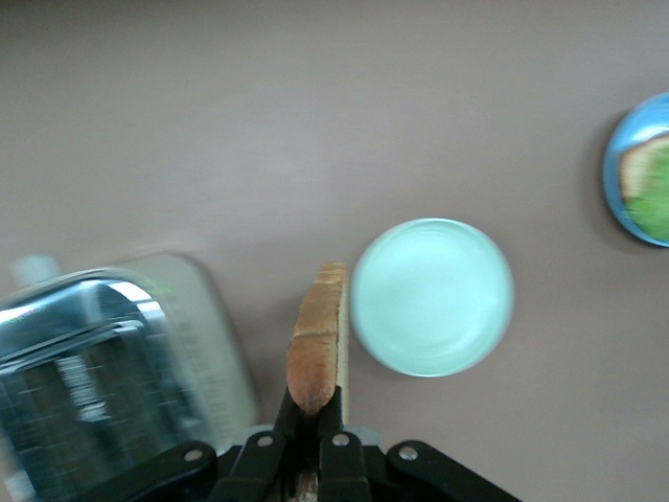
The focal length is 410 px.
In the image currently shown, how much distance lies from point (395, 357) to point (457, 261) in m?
0.143

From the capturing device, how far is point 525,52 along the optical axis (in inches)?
19.85

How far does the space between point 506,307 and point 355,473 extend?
47.0cm

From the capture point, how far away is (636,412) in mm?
553

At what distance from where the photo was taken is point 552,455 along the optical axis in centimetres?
54.9

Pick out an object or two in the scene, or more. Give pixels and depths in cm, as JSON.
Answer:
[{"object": "slice", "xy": [317, 334], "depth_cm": 16.0}]

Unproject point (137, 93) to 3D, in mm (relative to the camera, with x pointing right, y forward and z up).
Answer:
(-237, 475, 191)

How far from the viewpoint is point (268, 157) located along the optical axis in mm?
491

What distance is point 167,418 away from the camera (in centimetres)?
32.8

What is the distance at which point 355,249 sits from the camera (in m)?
0.508

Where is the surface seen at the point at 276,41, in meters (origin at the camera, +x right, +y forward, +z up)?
(-0.073, 0.481, 0.256)

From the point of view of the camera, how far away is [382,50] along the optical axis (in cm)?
49.1

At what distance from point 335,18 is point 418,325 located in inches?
15.40

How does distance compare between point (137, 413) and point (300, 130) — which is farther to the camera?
point (300, 130)

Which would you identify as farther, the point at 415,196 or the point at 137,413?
the point at 415,196

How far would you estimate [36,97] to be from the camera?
467 mm

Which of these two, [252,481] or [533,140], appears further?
[533,140]

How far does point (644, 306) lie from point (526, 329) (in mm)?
168
